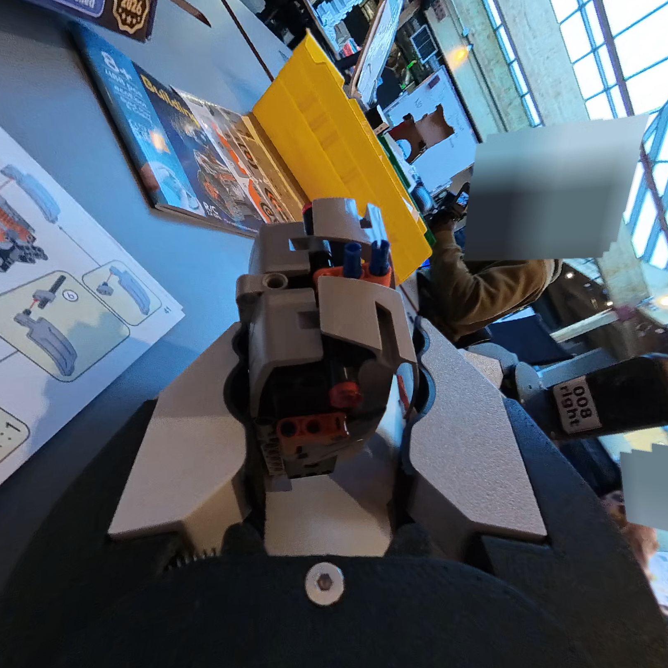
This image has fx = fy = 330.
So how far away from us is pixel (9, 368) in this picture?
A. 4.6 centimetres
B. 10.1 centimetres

B

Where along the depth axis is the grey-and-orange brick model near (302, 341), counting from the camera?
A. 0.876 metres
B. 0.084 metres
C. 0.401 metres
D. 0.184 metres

B

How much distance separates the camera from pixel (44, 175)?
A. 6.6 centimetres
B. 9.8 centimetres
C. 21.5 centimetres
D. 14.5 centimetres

D

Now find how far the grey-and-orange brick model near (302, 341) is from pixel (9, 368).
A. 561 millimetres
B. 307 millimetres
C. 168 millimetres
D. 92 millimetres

D

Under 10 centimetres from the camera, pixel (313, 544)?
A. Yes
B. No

B

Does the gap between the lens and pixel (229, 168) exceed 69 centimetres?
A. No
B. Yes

A

